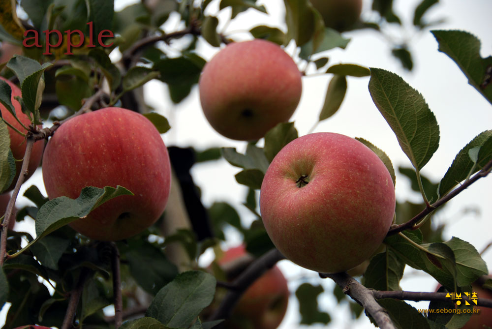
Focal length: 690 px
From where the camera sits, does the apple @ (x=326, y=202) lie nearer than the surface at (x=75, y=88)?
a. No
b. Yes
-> b
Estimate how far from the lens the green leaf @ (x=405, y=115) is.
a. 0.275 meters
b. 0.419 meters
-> b
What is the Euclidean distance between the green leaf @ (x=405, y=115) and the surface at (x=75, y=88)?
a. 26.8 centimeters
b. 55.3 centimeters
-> a
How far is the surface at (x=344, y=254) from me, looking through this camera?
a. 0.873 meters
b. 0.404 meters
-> b
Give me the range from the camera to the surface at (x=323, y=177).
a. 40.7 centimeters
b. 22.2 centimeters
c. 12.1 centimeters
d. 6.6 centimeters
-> a
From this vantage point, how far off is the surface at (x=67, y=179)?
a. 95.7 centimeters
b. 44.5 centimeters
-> b
